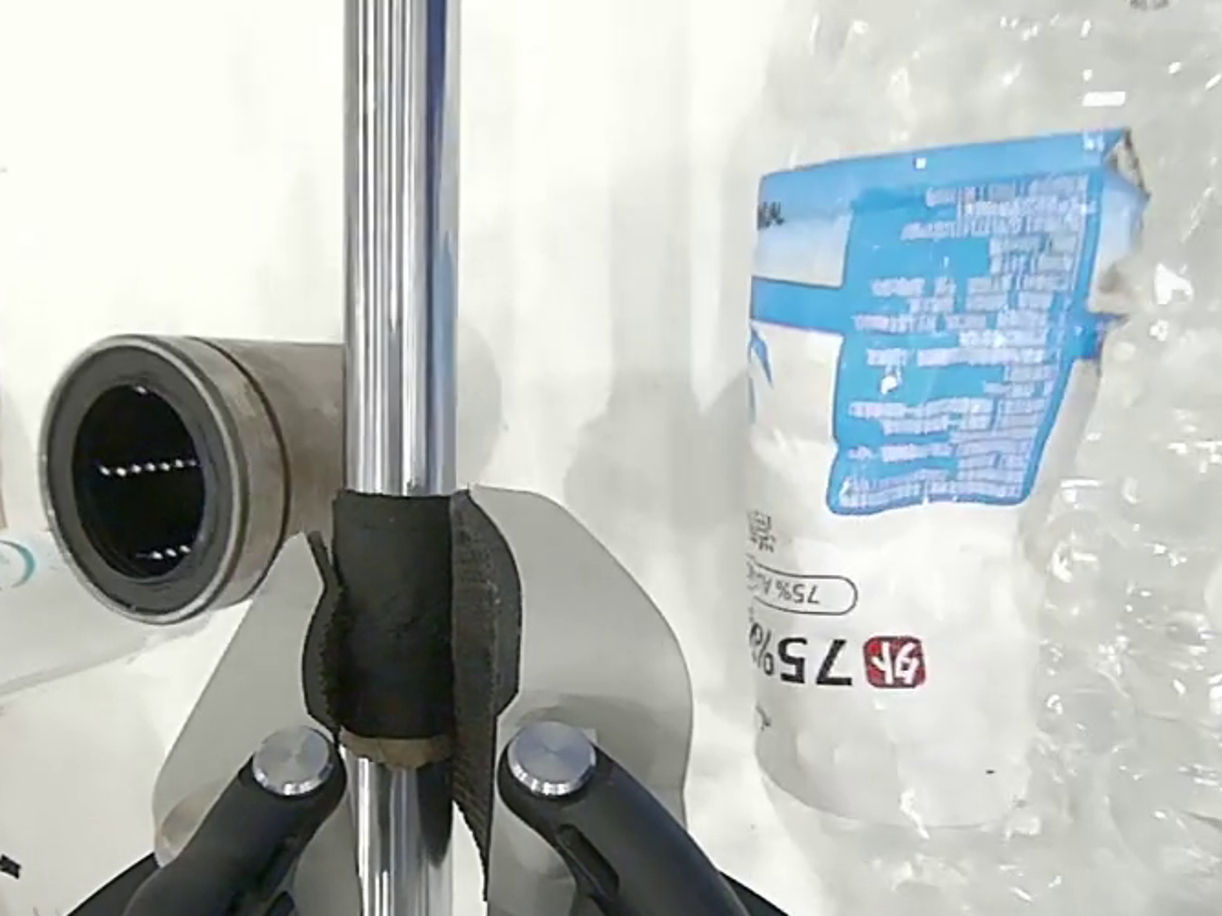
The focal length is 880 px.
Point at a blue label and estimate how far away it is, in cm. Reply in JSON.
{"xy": [949, 268], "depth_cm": 9.9}
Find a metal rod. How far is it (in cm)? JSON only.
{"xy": [403, 160], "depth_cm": 10.9}
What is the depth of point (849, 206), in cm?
10.3
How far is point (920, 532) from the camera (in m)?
0.110
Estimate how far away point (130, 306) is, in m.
0.247
